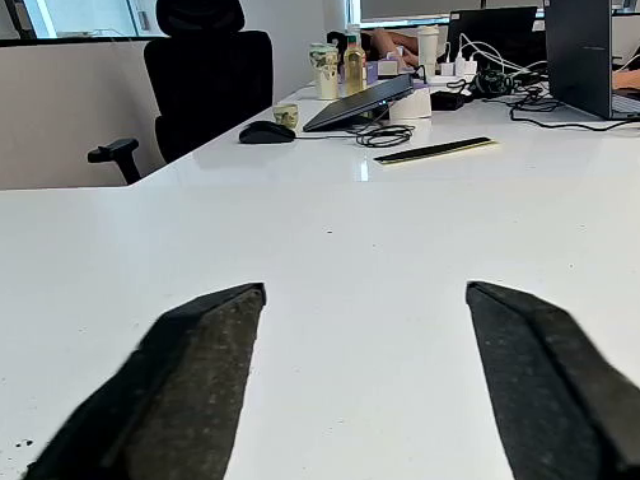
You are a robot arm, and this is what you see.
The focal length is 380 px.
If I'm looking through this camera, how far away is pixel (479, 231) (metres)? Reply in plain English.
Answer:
In this image, the depth of pixel (479, 231) is roughly 0.370 metres.
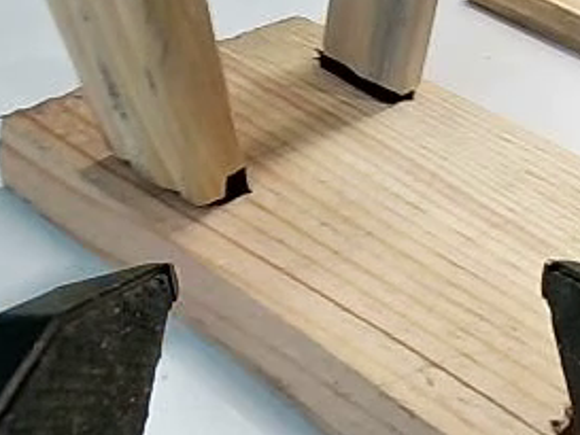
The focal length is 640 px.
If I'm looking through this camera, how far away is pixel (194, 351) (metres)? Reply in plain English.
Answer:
In this image, the depth of pixel (194, 351) is roughly 0.172 metres.
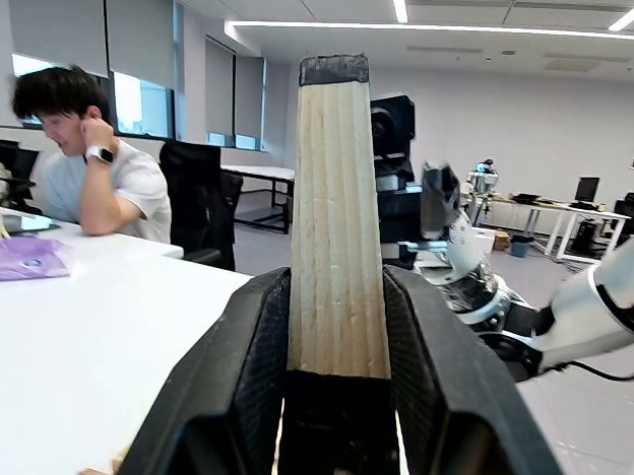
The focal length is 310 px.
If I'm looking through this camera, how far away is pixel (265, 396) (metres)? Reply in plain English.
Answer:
In this image, the depth of pixel (265, 396) is roughly 0.062 metres.
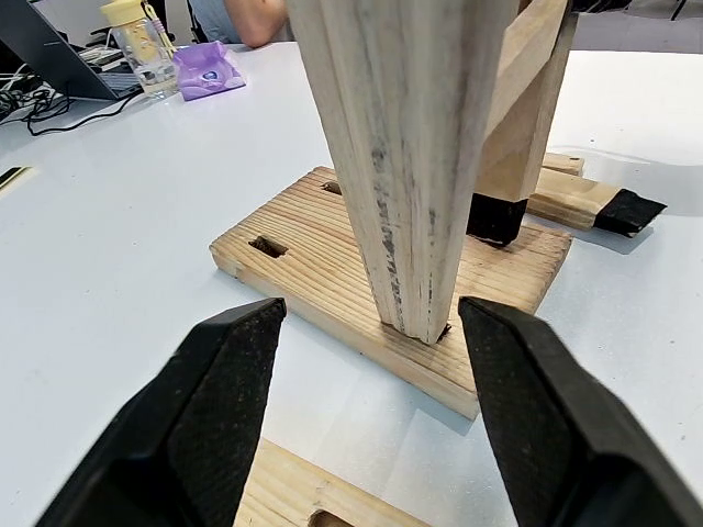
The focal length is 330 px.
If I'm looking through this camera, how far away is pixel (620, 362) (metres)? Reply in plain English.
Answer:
In this image, the depth of pixel (620, 362) is roughly 0.179 metres.
